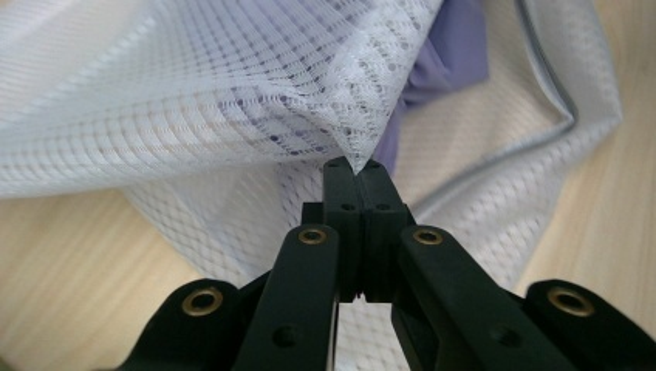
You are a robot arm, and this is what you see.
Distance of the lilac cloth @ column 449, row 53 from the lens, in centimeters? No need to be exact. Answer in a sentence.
I'd estimate 21 cm.

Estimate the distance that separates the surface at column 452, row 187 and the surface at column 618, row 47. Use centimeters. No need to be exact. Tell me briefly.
17 cm

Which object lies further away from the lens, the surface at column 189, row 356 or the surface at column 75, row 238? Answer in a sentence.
The farther one is the surface at column 75, row 238.

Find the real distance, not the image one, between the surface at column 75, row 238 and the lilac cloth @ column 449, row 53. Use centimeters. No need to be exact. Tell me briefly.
About 26 cm.

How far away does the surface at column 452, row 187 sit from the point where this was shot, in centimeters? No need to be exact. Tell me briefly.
Around 20 cm.

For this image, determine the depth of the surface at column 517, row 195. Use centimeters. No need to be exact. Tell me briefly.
18 cm from the camera.

